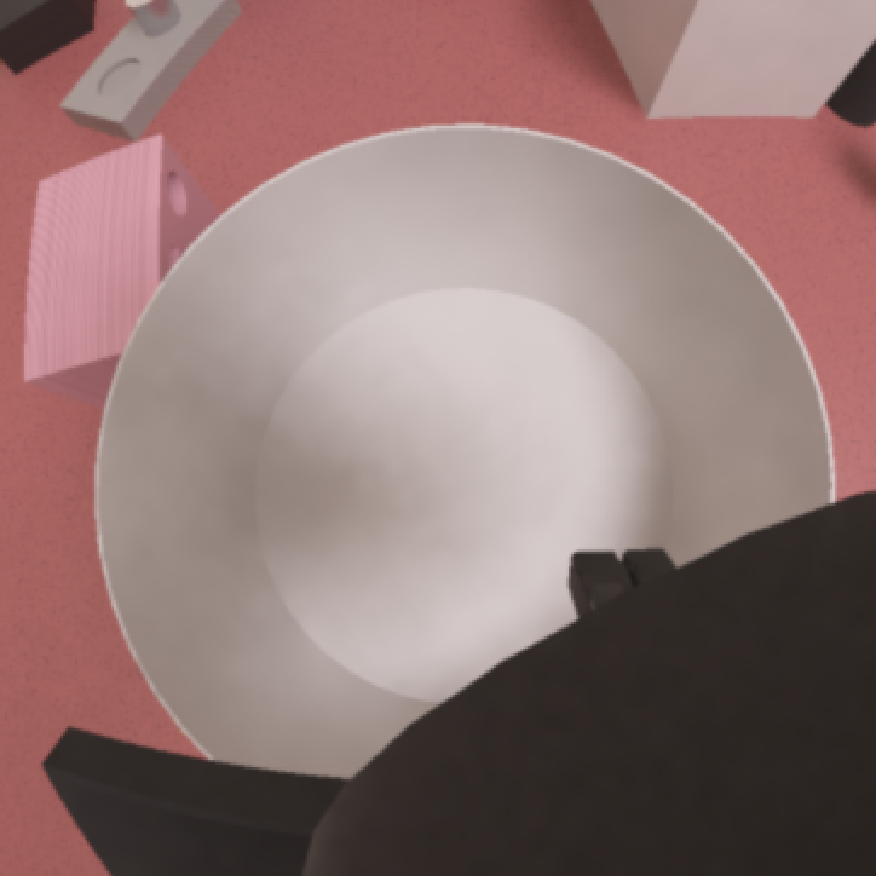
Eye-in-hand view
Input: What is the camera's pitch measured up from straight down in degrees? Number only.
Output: 8
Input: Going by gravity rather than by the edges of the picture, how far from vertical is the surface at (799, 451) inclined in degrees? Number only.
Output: 2
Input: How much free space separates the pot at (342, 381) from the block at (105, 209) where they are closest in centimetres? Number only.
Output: 0.6
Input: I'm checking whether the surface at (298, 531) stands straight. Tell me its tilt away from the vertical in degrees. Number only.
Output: 90
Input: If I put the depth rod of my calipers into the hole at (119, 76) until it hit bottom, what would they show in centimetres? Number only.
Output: 0.4
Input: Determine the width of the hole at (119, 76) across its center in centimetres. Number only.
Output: 2.7
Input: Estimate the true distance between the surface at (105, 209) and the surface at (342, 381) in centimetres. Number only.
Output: 10.8
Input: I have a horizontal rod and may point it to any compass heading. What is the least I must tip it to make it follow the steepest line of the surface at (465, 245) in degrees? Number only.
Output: 74
